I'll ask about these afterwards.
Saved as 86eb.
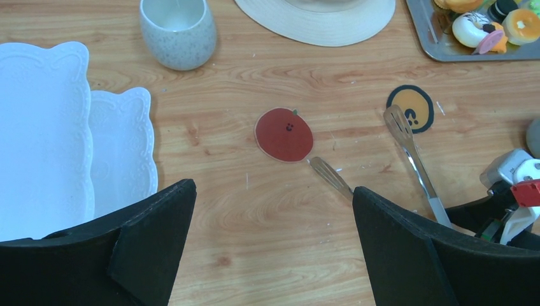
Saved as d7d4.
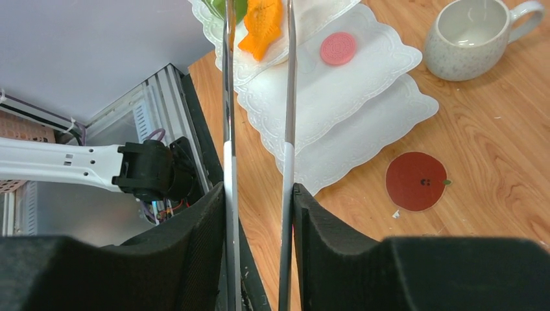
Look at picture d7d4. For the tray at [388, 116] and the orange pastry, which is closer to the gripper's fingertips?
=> the orange pastry
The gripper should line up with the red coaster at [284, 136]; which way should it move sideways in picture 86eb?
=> right
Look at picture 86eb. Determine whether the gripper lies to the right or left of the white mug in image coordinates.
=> right
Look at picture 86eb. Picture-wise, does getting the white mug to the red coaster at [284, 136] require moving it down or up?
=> down
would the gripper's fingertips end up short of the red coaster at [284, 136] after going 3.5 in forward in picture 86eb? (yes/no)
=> yes
